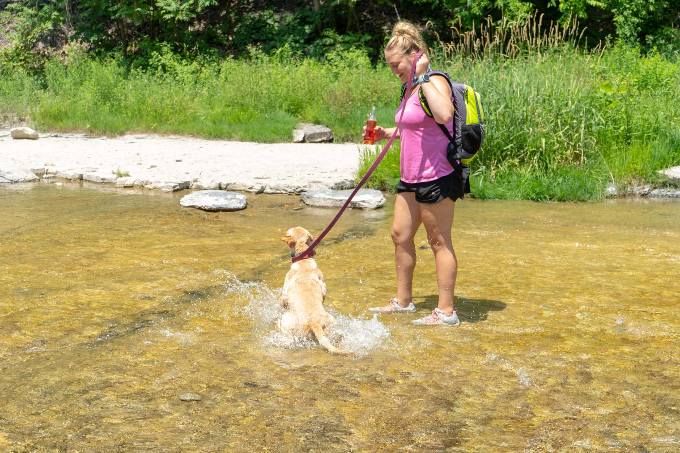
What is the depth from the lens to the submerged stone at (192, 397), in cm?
341.6
